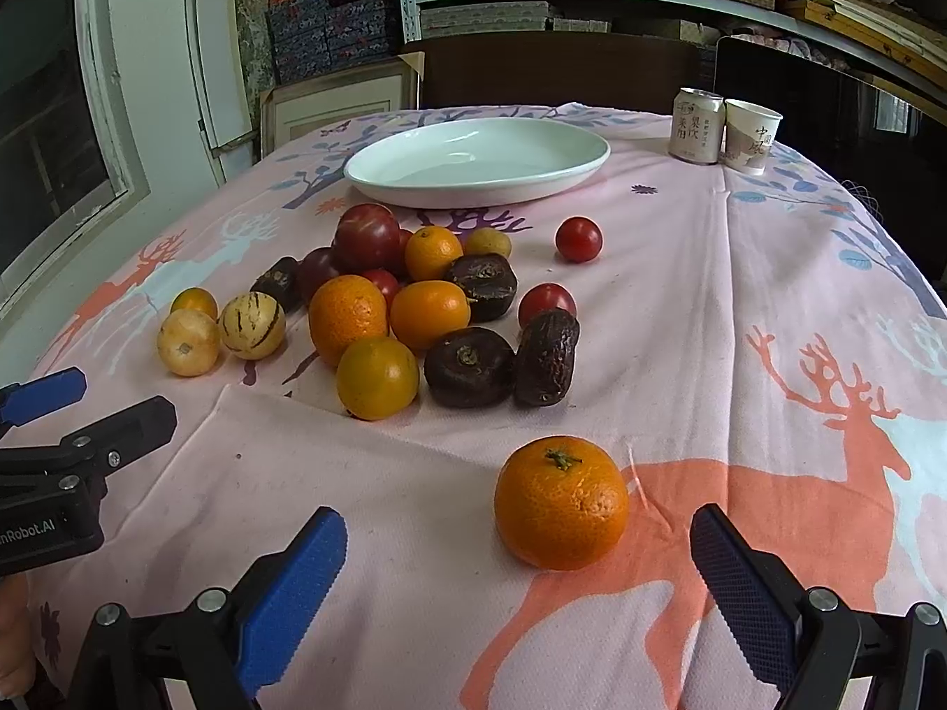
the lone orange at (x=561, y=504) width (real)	4.3 centimetres
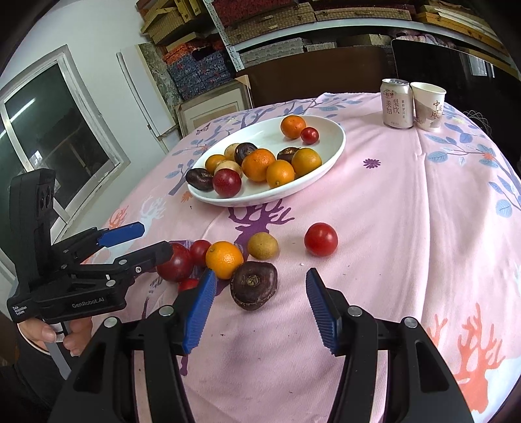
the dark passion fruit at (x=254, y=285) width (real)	4.5 centimetres
